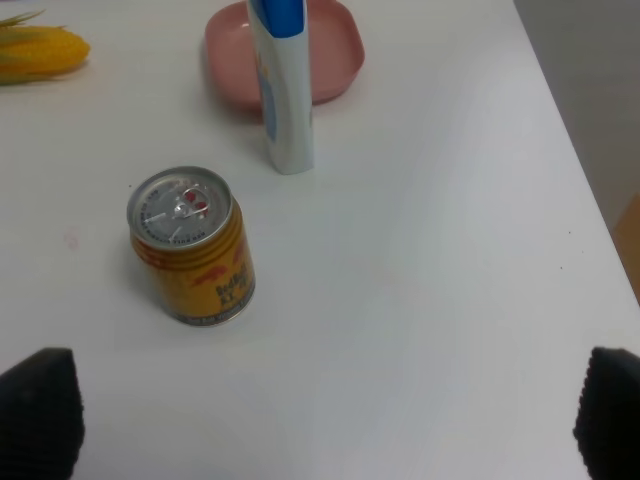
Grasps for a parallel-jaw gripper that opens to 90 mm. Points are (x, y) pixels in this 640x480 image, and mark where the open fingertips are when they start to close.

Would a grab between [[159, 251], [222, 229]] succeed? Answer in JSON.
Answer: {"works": false, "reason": "too_narrow"}

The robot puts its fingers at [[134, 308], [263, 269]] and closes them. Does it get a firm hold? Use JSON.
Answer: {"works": false, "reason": "slips"}

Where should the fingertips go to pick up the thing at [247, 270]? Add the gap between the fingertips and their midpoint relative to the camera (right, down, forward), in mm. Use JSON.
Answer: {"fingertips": [[120, 263], [258, 218]], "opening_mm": 86, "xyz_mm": [-77, -2, 365]}

